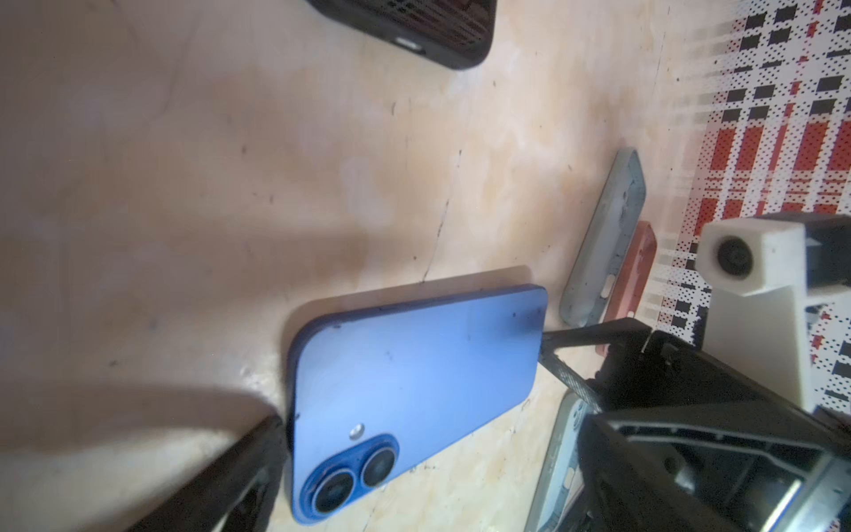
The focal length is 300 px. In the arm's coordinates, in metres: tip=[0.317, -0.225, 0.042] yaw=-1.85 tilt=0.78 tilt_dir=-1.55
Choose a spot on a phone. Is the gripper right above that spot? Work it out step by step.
Phone: pixel (400, 375)
Going straight down, the gripper lands at: (380, 394)
Offset right in the image ≈ 0.009 m
Offset up in the image ≈ 0.004 m
Image right, in the arm's axes = (cos(yaw), sin(yaw)) = (cos(-1.85), sin(-1.85)) = (-0.276, -0.961)
Image up, in the arm's axes = (-sin(yaw), cos(yaw)) = (0.961, -0.276)
Move = offset right × image right + offset up × image up = 0.009 × (-0.276, -0.961) + 0.004 × (0.961, -0.276) = (0.001, -0.010) m
Target = tip + move = (0.317, -0.225) + (0.001, -0.010) = (0.318, -0.235) m
Distance to move = √(0.001² + (-0.010)²) = 0.010 m
Lined up (within 0.02 m)? 0.010 < 0.02, so yes
